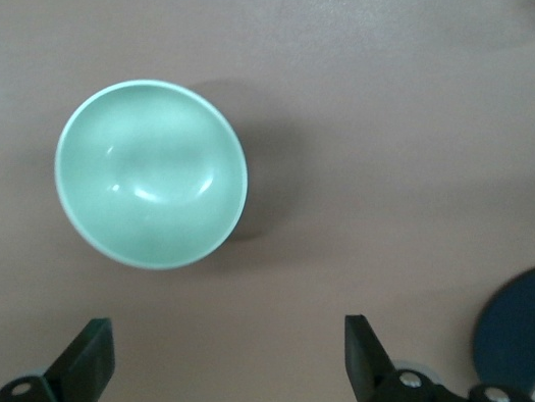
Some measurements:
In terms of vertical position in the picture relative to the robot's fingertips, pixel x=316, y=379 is further down.
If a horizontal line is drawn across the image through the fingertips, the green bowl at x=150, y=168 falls above it.
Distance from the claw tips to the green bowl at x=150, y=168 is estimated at 19.2 centimeters.
